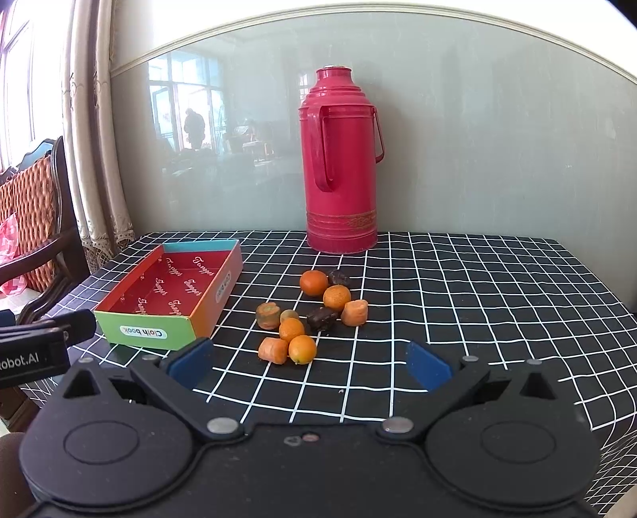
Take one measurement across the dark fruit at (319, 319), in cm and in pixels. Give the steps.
Physical size ≈ 3.8 cm
Edges: (309, 326), (335, 311)
Apparent size = sqrt((335 - 309)^2 + (326 - 311)^2) = 30 px
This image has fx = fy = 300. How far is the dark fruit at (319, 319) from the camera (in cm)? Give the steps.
Distance = focal length * physical size / apparent size = 300 * 3.8 / 30 = 38.0 cm
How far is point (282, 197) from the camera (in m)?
0.715
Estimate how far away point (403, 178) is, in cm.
63.5
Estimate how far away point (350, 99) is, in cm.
46.1
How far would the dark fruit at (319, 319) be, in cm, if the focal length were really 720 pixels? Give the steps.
Distance = focal length * physical size / apparent size = 720 * 3.8 / 30 = 91.2 cm
